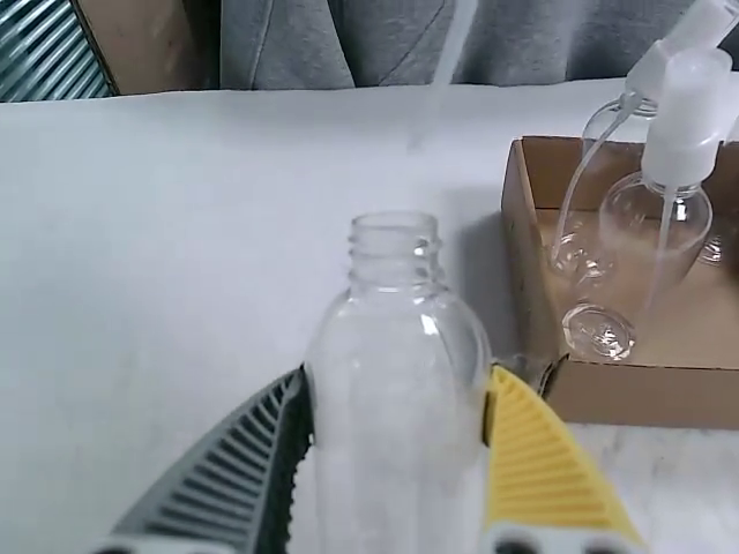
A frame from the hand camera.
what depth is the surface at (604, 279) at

~26.9 cm

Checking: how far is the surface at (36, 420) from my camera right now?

~24.5 cm

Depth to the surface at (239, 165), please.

~37.2 cm

